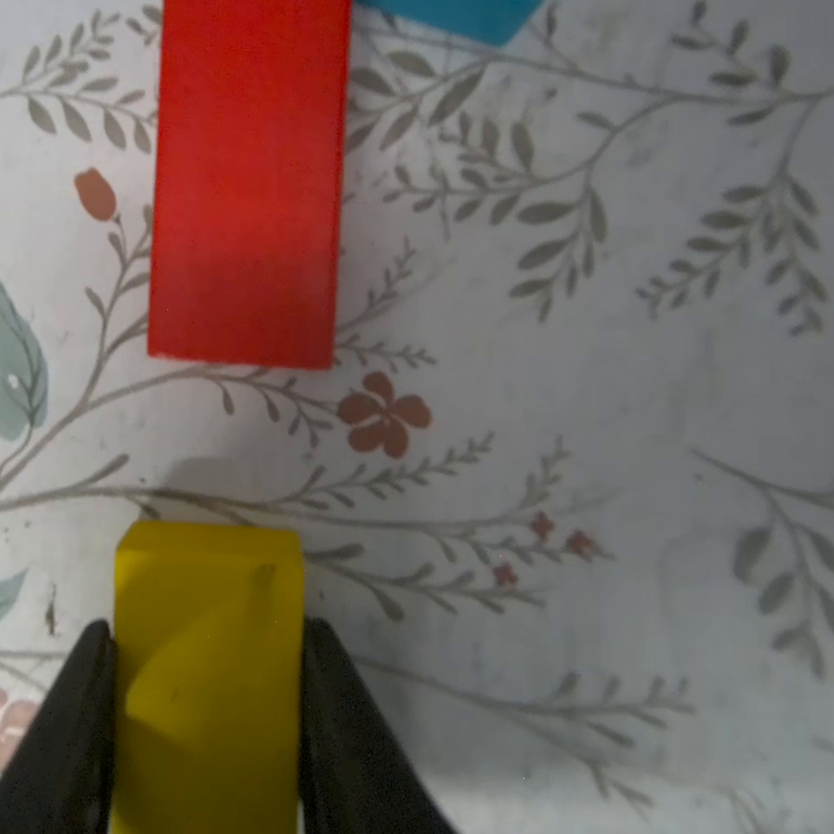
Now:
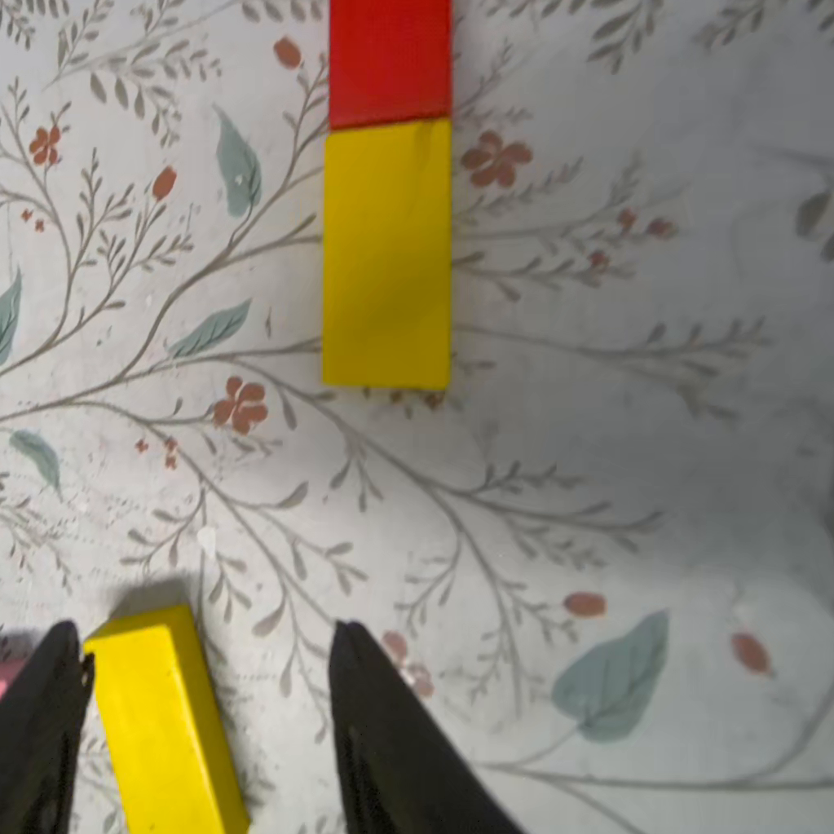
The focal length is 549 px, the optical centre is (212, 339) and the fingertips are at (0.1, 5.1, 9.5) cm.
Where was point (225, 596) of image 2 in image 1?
out of view
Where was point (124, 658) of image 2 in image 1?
out of view
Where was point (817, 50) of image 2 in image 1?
[774, 339]
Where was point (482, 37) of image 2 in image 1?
[375, 232]
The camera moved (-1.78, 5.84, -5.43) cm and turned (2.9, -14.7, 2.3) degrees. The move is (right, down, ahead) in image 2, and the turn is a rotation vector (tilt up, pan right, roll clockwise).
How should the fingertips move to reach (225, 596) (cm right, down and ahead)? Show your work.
Match in image 1: out of view, so can't triangulate
Depth: about 16.3 cm
Right of the camera: about 0.4 cm
Down from the camera: about 7.1 cm
Offset = (right, down, depth) - fingertips = (0.4, 7.1, 16.3) - (0.1, 5.1, 9.5) = (0.3, 2.0, 6.8) cm
Would closing now pinch that exact spot? no
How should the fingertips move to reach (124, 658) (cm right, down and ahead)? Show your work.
Match in image 1: out of view, so can't triangulate
Depth: about 15.6 cm
Right of the camera: about -2.5 cm
Down from the camera: about 8.5 cm
Offset = (right, down, depth) - fingertips = (-2.5, 8.5, 15.6) - (0.1, 5.1, 9.5) = (-2.6, 3.4, 6.1) cm
Would closing now pinch that exact spot? no
